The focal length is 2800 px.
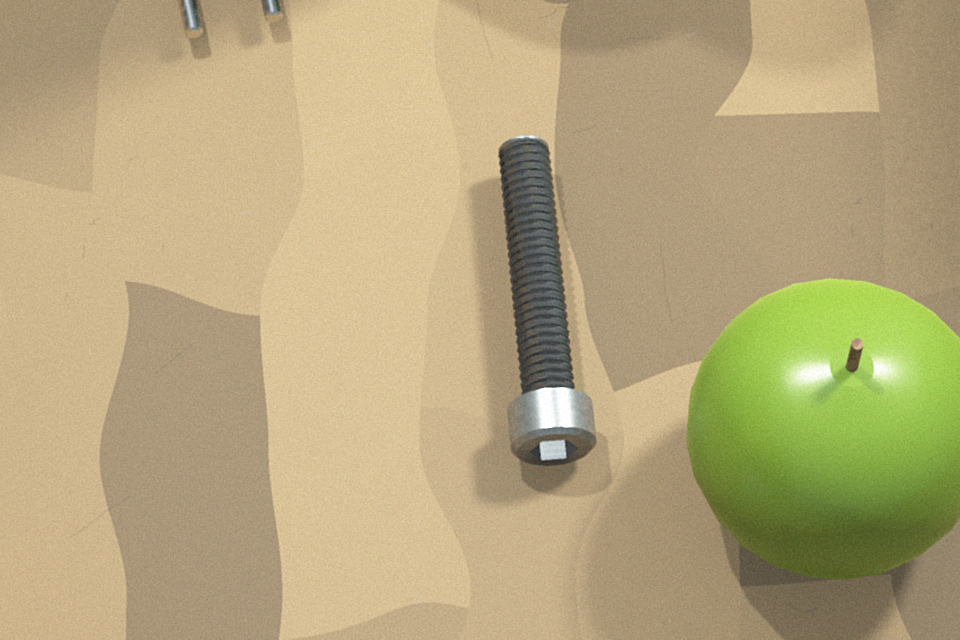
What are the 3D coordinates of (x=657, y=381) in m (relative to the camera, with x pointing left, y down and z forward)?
(-0.039, 0.014, 0.620)

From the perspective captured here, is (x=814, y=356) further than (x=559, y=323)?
No

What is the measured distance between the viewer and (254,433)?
2.017ft

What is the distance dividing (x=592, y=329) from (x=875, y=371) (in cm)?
8.8

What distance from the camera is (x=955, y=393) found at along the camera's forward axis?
0.562m

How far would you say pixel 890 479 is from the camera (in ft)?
1.817

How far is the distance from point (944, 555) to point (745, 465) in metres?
0.064

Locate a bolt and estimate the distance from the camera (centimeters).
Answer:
(540, 315), 61.1 centimeters

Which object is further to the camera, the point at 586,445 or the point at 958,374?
the point at 586,445

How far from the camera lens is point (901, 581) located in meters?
0.597

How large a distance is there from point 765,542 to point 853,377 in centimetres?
4.0

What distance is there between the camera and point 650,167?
645 mm

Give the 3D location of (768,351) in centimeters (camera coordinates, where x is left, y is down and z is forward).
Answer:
(-5.8, 0.6, 56.3)

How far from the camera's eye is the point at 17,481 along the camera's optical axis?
2.001ft

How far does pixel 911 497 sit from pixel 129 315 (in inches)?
7.20

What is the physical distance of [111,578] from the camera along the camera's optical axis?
23.59 inches

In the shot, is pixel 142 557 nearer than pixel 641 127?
Yes

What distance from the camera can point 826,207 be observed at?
0.639 metres
